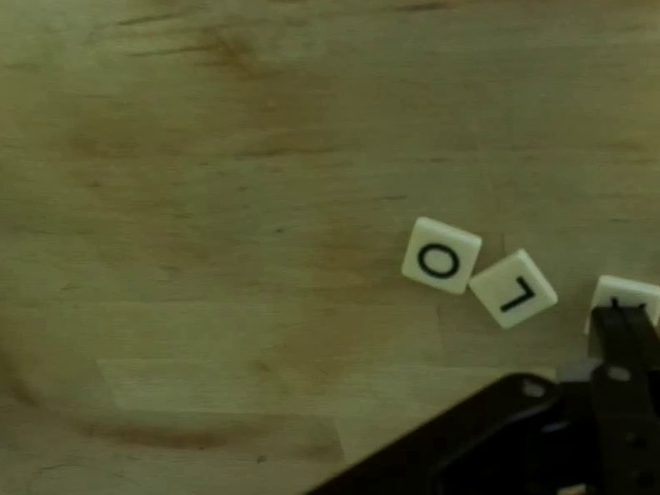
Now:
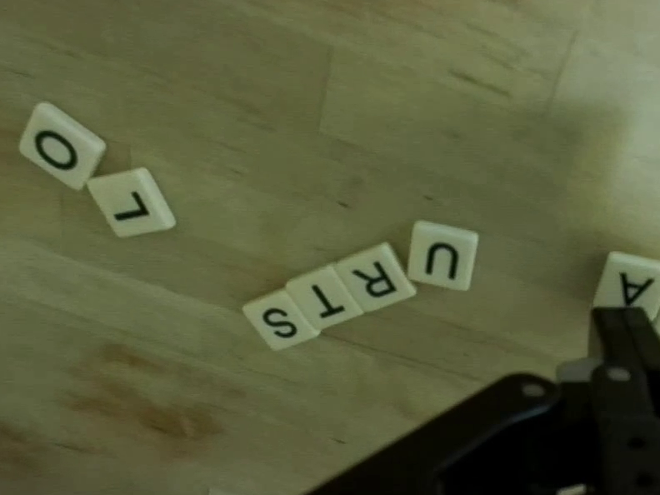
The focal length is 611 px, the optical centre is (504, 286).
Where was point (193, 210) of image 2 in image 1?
[574, 277]
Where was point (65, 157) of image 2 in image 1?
[448, 265]
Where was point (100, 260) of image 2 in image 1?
[481, 360]
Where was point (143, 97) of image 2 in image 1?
[514, 176]
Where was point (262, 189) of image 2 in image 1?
[646, 229]
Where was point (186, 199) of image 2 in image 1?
[566, 268]
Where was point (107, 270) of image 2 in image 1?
[489, 368]
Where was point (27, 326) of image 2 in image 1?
hidden
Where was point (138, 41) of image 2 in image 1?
[504, 120]
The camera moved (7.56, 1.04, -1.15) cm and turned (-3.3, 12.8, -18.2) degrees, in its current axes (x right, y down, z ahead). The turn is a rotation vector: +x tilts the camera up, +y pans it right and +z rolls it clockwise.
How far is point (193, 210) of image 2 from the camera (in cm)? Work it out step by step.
Same point in image 1: (574, 277)
Lens distortion: small
Without the rotation = (574, 277) rotated by (3.3, -12.8, 18.2) degrees = (444, 243)
Parallax in x = 444 - 193 = 251 px
Pixels from centre = 444 - 504 = -60 px
Depth = (focal length * move right - pixels from centre * move ahead) / parallax = (611 * 7.56 - (-60) * (-1.15)) / 251 = (4619.16 - 69) / 251 = 4550.16 / 251 = 18.1 cm
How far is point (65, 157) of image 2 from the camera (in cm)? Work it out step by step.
Same point in image 1: (448, 265)
Lens distortion: small
Without the rotation = (448, 265) rotated by (3.3, -12.8, 18.2) degrees = (323, 189)
Parallax in x = 323 - 65 = 258 px
Pixels from centre = 323 - 504 = -181 px
Depth = (focal length * move right - pixels from centre * move ahead) / parallax = (611 * 7.56 - (-181) * (-1.15)) / 258 = (4619.16 - 208.15) / 258 = 4411.01 / 258 = 17.1 cm
